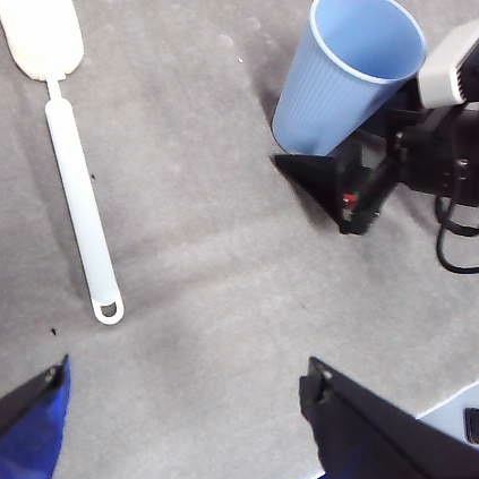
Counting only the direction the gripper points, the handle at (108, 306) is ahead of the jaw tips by 20.0 cm.
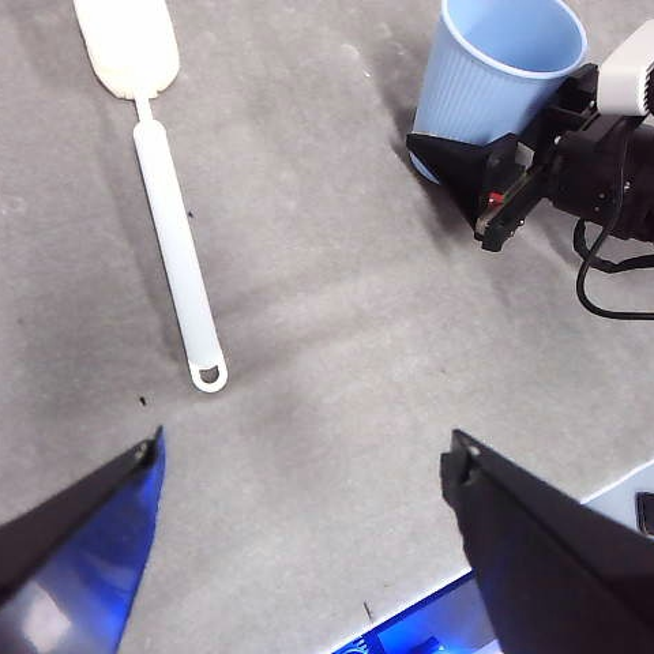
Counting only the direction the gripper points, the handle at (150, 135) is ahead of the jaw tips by 27.2 cm.
